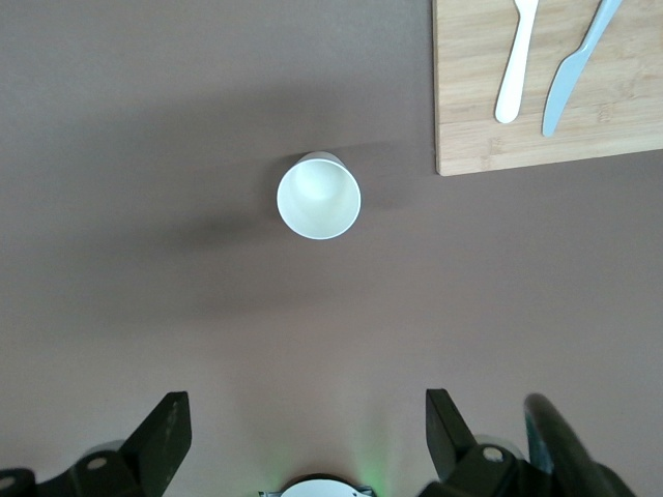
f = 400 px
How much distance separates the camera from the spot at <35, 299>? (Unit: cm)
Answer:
Approx. 49.3 cm
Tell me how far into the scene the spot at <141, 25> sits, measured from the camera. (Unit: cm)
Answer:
Approx. 36.9 cm
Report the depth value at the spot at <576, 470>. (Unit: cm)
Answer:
Approx. 9.3 cm
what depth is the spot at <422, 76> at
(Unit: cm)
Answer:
Approx. 39.4 cm
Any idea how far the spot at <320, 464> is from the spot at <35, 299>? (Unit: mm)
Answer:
Approx. 472 mm
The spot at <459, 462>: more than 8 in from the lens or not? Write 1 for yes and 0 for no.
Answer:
0
